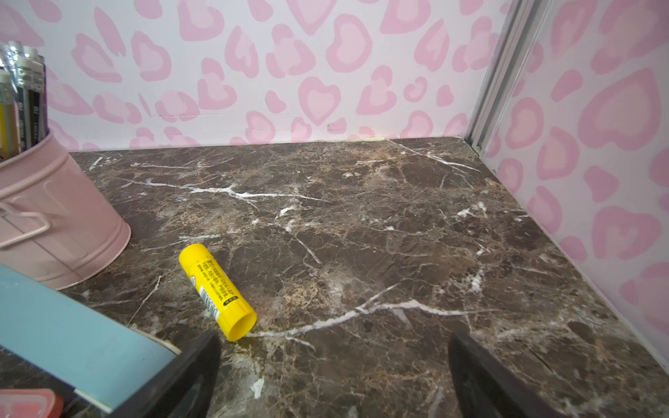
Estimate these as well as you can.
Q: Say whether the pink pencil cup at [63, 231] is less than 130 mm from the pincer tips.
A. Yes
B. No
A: B
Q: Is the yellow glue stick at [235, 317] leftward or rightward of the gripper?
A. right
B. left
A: B
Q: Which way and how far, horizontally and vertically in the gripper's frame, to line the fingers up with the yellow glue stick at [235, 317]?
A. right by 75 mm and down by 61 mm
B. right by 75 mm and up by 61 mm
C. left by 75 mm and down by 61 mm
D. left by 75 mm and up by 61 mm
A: C
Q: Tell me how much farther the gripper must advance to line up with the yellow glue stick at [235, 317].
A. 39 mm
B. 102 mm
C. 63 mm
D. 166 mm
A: C
